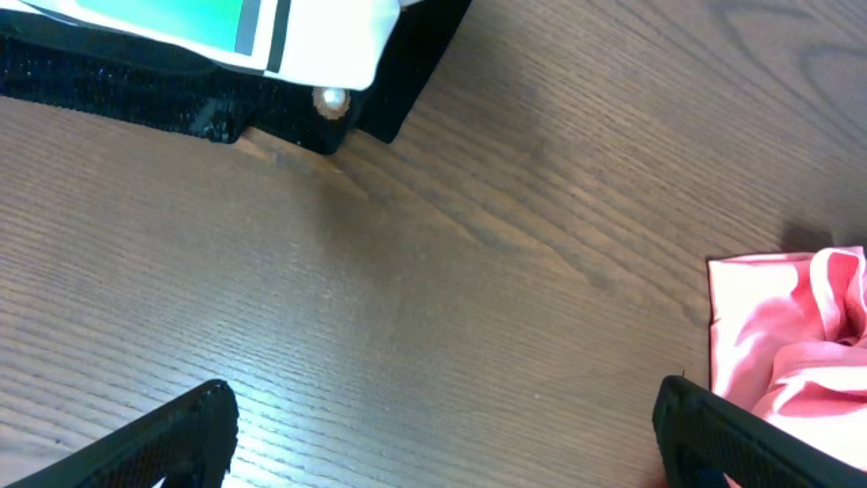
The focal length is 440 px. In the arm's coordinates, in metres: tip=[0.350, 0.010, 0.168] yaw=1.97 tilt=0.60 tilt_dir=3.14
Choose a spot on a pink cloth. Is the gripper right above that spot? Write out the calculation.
Pink cloth: pixel (790, 311)
Where the gripper would land: (359, 325)
Offset right in the image ≈ 0.324 m
Offset up in the image ≈ 0.007 m
Image right, in the arm's axes = (cos(yaw), sin(yaw)) = (cos(1.97), sin(1.97)) = (-0.389, 0.921)
Image up, in the arm's axes = (-sin(yaw), cos(yaw)) = (-0.921, -0.389)
Move = offset right × image right + offset up × image up = 0.324 × (-0.389, 0.921) + 0.007 × (-0.921, -0.389) = (-0.132, 0.296) m
Goal = tip + move = (0.350, 0.010) + (-0.132, 0.296) = (0.218, 0.306) m
Length of the move = √((-0.132)² + 0.296²) = 0.324 m
Lined up (within 0.02 m)? 0.324 ≥ 0.02, so no
